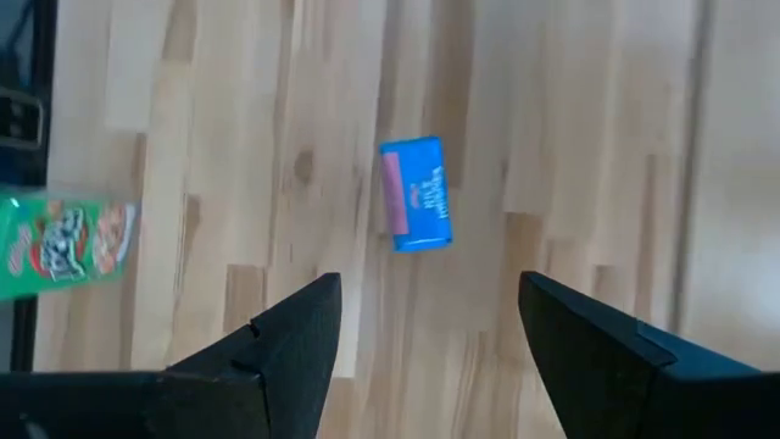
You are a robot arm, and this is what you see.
Query: How far are the green cereal box at (66, 233) and the blue box at (412, 157) from each other?
1) 20.3 cm 2) 28.5 cm
Result: 2)
Query: Determine whether the blue box at (412, 157) is narrower than 2.6 cm.
1) No 2) Yes
Result: 1)
Query: From the camera, how far is the blue box at (412, 157)?
1) 25.8 cm 2) 7.0 cm 3) 13.5 cm 4) 49.3 cm
Result: 1)
